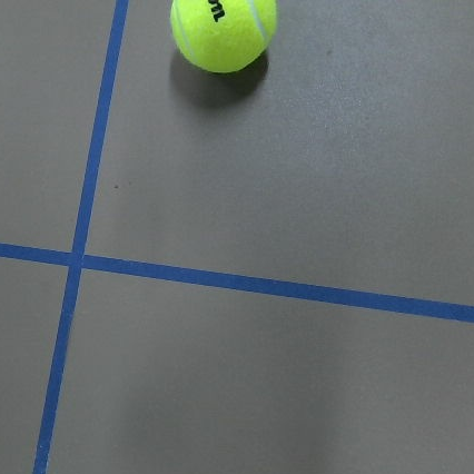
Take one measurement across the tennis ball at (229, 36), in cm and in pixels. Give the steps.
Actual size ≈ 6.4 cm
Edge pixels: (173, 36), (272, 36)
Size in the image = 272 - 173 = 99 px
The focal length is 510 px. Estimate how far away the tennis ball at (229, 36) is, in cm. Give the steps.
Distance = focal length × actual size / size in the image = 510 × 6.4 / 99 = 33.0 cm
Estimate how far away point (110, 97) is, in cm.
38.4
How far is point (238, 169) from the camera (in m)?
0.359
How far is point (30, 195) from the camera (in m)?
0.388
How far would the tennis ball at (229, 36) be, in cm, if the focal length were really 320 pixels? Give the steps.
Distance = focal length × actual size / size in the image = 320 × 6.4 / 99 = 20.7 cm
